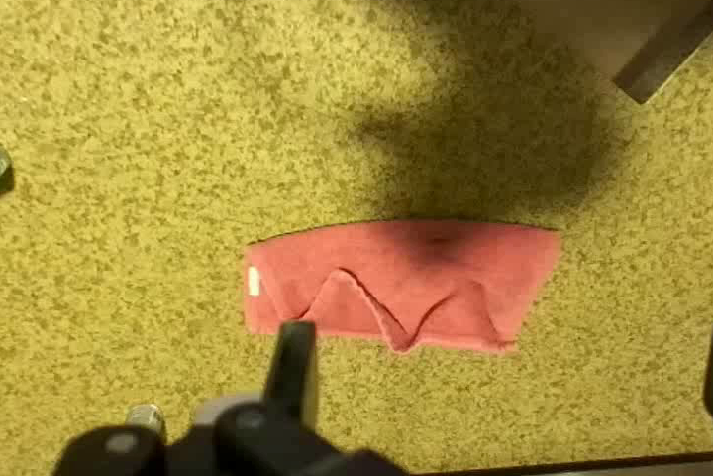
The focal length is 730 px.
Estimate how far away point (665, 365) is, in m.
0.736
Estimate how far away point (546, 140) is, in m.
0.595
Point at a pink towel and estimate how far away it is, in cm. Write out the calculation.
Position in the image: (402, 282)
Edge pixels: (246, 286), (541, 286)
Size in pixels = 541 − 246 = 295 px
Real size ≈ 26.1 cm
Depth = focal length × real size ÷ size in pixels = 730 × 26.1 ÷ 295 = 64.6 cm
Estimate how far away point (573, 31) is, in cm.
55.4
